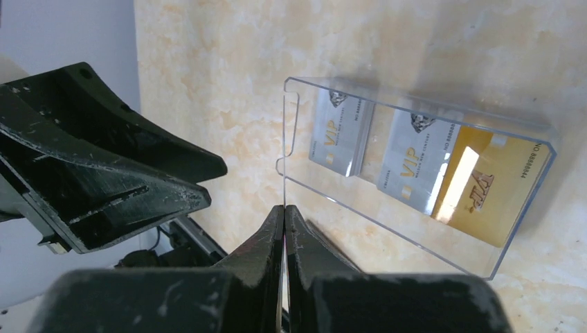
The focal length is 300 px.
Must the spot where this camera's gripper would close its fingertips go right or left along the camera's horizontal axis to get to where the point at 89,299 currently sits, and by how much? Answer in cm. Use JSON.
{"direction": "left", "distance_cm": 1.8}

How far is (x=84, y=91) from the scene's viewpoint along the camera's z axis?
189 mm

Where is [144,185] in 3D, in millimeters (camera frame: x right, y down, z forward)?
(-86, 10, 172)

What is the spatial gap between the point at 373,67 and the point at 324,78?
0.056 meters

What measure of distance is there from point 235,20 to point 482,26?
28.9 cm

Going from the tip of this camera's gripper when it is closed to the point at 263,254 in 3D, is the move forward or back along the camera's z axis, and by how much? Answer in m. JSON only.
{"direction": "back", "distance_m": 0.065}

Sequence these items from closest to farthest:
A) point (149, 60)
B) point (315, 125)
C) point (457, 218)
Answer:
point (457, 218) < point (315, 125) < point (149, 60)

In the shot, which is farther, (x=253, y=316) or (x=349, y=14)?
(x=349, y=14)

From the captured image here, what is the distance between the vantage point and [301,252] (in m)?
0.087

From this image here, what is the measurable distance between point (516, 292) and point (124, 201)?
0.961 feet

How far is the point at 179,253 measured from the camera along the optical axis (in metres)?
0.600

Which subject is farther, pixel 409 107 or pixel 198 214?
pixel 198 214

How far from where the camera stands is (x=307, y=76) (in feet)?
1.071

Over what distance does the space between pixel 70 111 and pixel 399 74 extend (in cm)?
24.9

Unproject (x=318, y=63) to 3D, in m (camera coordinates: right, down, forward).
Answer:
(0.026, -0.110, 0.313)

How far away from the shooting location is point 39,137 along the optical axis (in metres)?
0.151

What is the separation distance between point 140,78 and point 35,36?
17.8 centimetres

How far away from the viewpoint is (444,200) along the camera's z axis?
235 mm

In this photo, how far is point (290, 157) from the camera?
37.5 cm

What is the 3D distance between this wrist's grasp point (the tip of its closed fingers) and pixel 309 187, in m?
0.214

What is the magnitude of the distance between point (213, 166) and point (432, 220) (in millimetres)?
196

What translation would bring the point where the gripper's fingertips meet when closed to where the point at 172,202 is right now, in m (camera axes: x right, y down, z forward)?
(-0.068, 0.000, 0.027)

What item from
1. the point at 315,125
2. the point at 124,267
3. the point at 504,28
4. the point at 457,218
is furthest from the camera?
the point at 124,267

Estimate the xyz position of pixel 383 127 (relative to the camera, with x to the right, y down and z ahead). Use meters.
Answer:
(0.084, -0.038, 0.279)

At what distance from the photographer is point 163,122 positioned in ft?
1.980

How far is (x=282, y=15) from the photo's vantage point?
0.332 meters

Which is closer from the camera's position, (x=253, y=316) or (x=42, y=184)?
(x=253, y=316)
